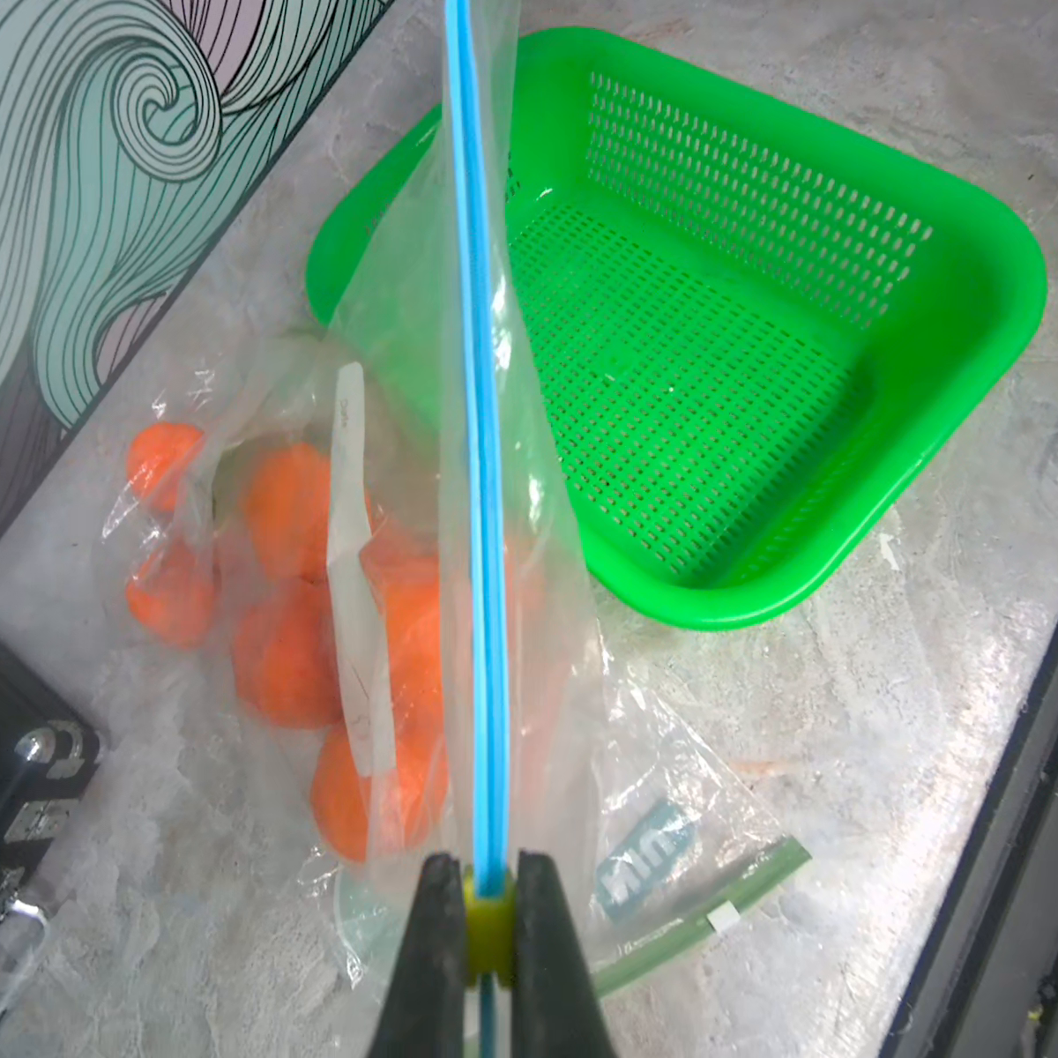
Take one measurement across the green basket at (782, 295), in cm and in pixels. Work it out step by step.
Actual size ≈ 28.0 cm
Opposite edges: (611, 589), (807, 114)
Apparent size = √((807 - 611)² + (589 - 114)²) = 514 px
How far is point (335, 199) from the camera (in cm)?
56.2
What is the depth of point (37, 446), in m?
0.563
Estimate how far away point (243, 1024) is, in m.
0.356
